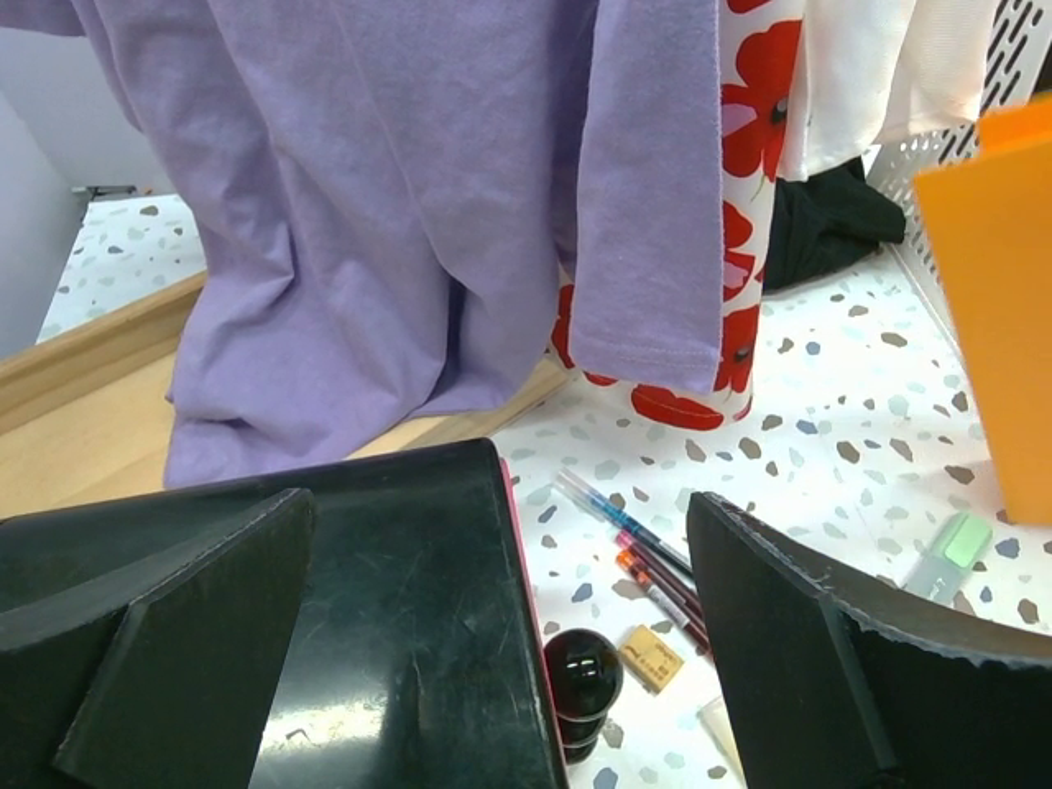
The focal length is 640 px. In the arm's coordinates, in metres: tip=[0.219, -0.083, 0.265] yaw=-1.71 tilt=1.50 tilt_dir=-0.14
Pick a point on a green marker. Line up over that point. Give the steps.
Green marker: pixel (965, 535)
Spot straight below the gripper: (511, 613)
Offset right in the picture ≈ 0.286 m
Offset up in the picture ≈ 0.108 m
Picture right, in the arm's axes = (cos(yaw), sin(yaw)) = (cos(-1.71), sin(-1.71)) = (-0.139, -0.990)
Picture up, in the arm's axes = (-sin(yaw), cos(yaw)) = (0.990, -0.139)
Move = offset right × picture right + offset up × picture up = 0.286 × (-0.139, -0.990) + 0.108 × (0.990, -0.139) = (0.067, -0.298) m
New position = tip + move = (0.219, -0.083) + (0.067, -0.298) = (0.286, -0.381) m
Length of the move = √(0.067² + (-0.298)²) = 0.305 m
Lined up before moving (within 0.02 m)? 0.305 ≥ 0.02, so no
